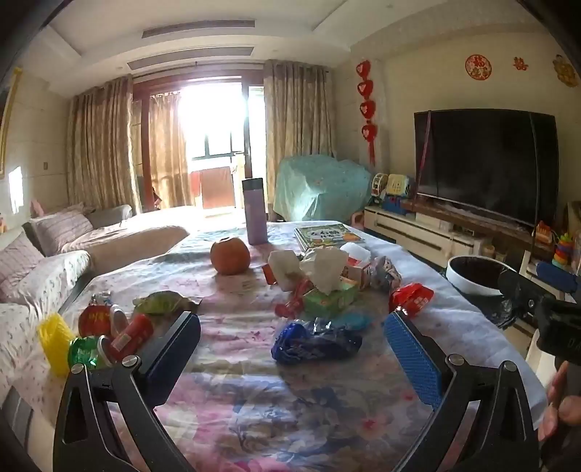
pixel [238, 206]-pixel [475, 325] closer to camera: pixel [475, 325]
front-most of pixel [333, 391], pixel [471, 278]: pixel [333, 391]
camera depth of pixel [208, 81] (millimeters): 1885
